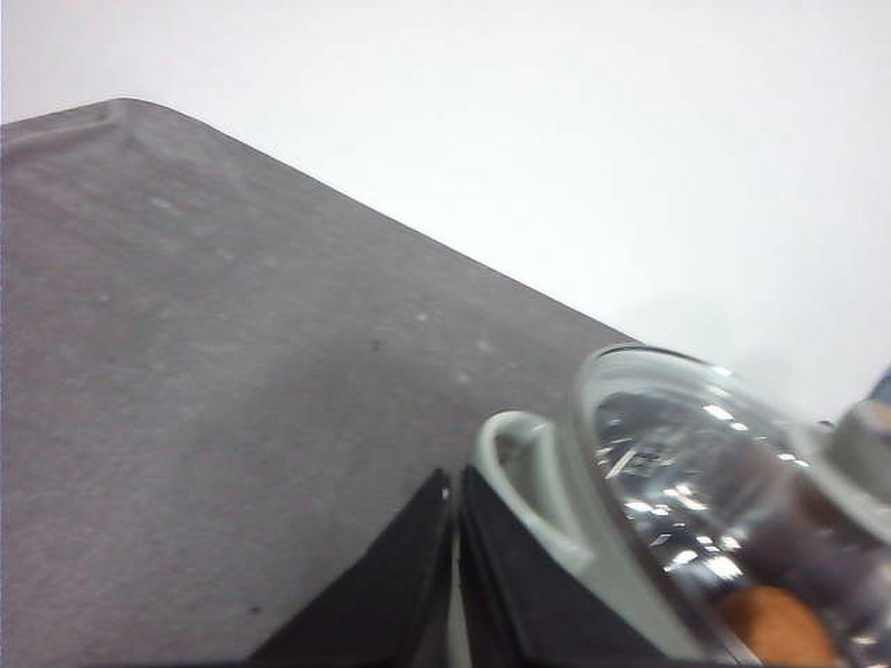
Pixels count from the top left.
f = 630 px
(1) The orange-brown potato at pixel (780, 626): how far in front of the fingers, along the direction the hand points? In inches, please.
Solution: approximately 4.2 inches
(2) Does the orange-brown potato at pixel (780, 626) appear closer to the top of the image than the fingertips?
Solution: no
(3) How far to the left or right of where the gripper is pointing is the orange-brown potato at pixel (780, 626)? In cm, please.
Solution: right 13.8 centimetres
